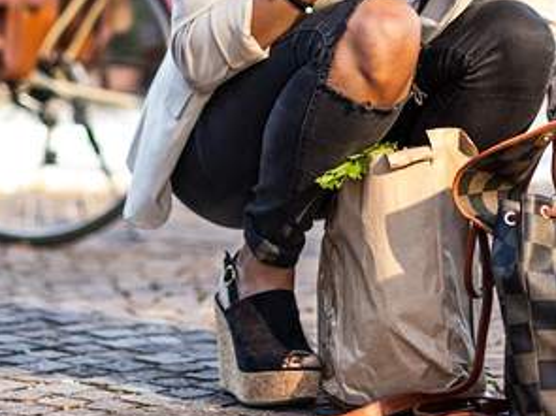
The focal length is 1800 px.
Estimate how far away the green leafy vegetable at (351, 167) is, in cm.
294.5
